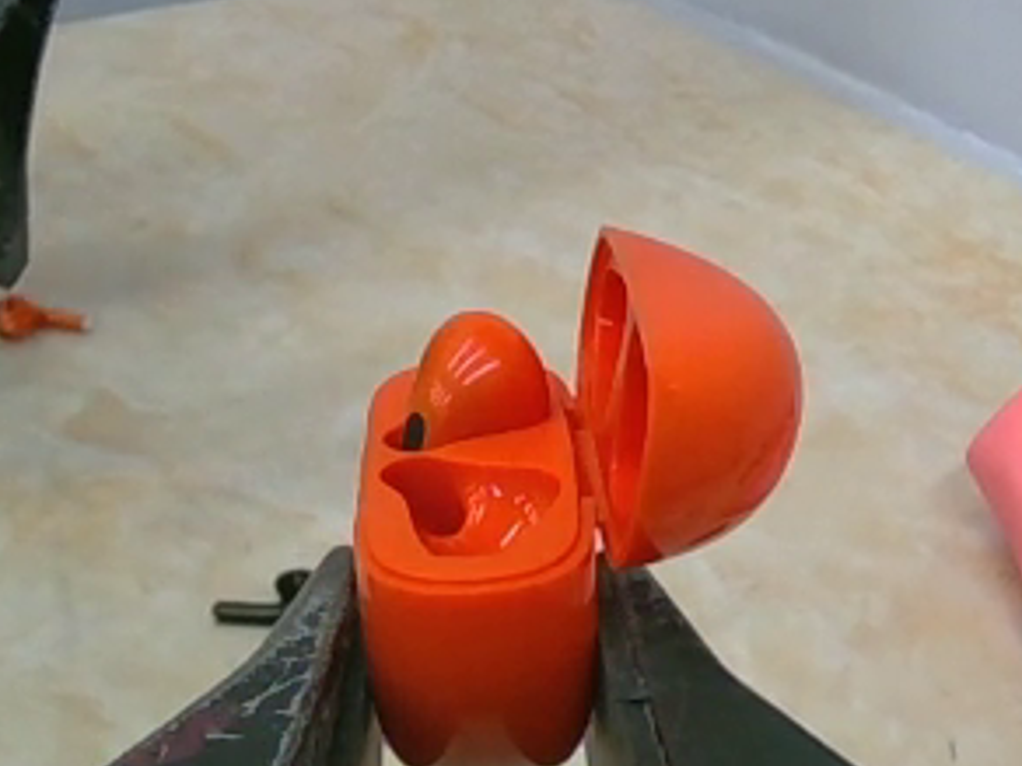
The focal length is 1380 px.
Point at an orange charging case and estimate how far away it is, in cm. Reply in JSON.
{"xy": [656, 456], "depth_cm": 10.8}
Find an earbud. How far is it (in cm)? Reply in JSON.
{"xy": [484, 383], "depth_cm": 13.4}
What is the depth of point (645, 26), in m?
0.810
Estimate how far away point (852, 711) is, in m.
0.381
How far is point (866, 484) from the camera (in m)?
0.469
